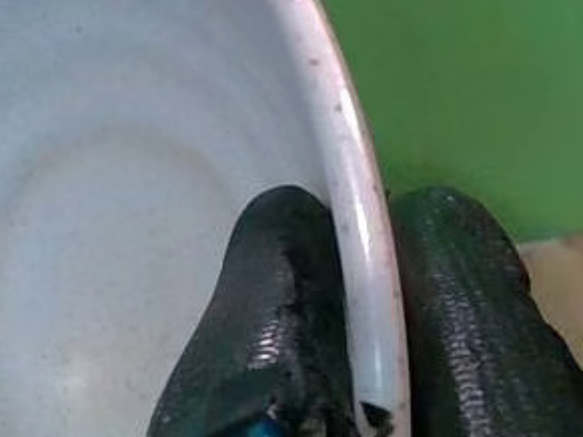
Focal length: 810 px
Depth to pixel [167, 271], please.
12.8 cm
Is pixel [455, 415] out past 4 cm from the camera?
yes
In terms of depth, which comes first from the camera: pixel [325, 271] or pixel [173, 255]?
pixel [325, 271]
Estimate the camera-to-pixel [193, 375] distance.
6.9 cm
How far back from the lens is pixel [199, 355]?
7.0 cm
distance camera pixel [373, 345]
6.7 cm
